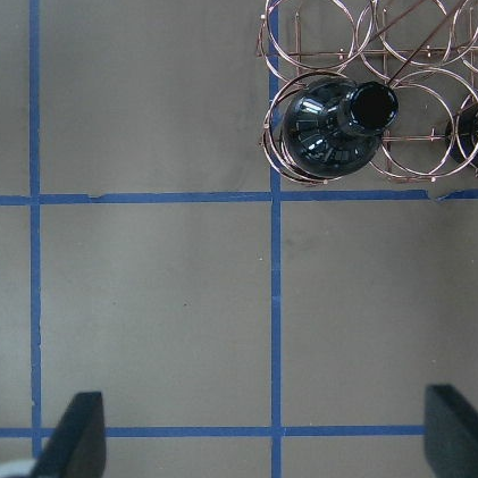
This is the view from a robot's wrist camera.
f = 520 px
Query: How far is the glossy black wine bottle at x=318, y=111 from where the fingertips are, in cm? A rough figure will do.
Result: Around 23 cm.
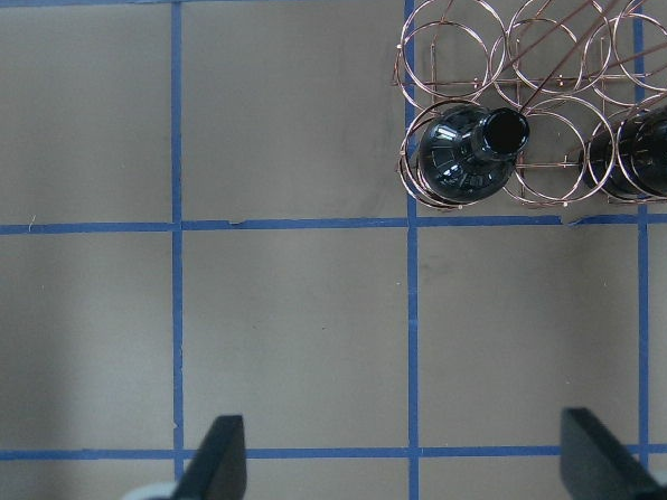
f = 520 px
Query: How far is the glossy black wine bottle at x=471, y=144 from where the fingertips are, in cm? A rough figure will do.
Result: Around 20 cm.
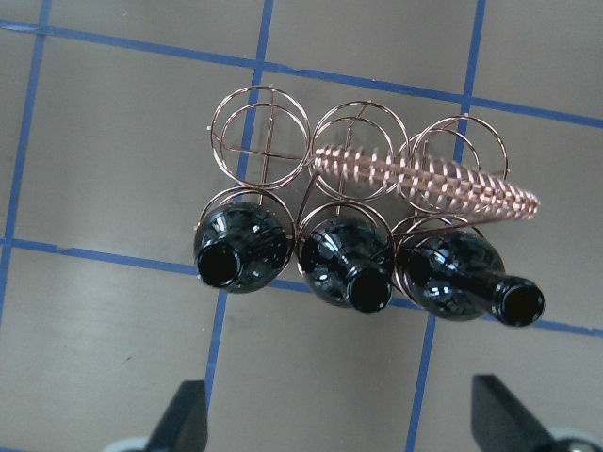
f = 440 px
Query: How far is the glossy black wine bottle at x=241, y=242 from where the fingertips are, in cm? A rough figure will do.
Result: Around 11 cm.
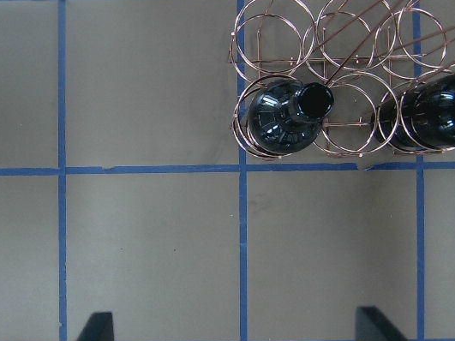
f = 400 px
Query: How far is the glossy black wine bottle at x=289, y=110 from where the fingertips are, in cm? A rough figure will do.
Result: Around 19 cm.
